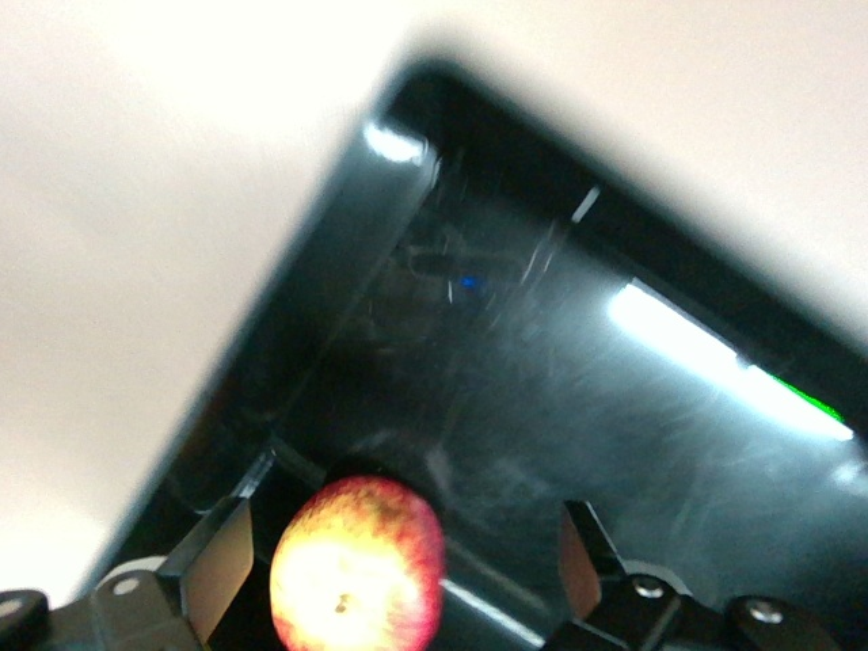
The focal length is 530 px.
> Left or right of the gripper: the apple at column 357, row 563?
left
